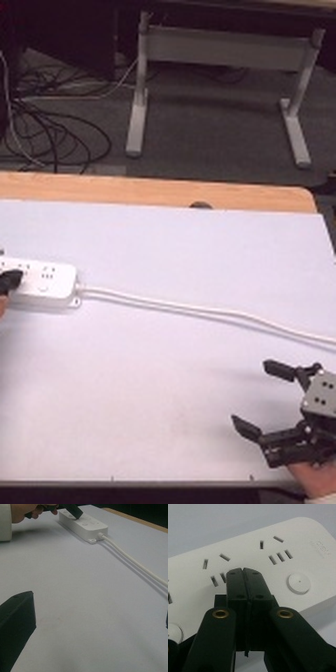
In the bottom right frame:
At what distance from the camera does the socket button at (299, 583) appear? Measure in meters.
0.127
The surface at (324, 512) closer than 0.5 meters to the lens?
yes
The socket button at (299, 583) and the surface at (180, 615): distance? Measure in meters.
0.077
